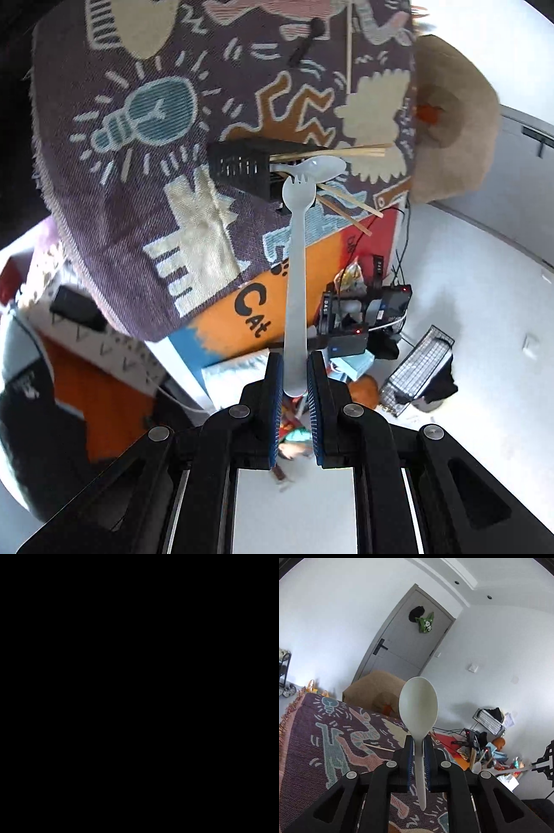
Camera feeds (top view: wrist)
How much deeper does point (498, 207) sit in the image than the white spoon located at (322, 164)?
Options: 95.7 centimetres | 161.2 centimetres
95.7 centimetres
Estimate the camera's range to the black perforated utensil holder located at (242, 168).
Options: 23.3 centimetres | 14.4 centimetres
23.3 centimetres
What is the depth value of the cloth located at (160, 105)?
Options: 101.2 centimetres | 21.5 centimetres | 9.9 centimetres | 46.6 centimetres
21.5 centimetres
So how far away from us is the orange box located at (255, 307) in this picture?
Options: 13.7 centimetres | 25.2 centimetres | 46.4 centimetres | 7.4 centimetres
46.4 centimetres
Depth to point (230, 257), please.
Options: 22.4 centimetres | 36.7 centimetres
36.7 centimetres
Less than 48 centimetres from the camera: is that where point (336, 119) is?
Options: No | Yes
Yes
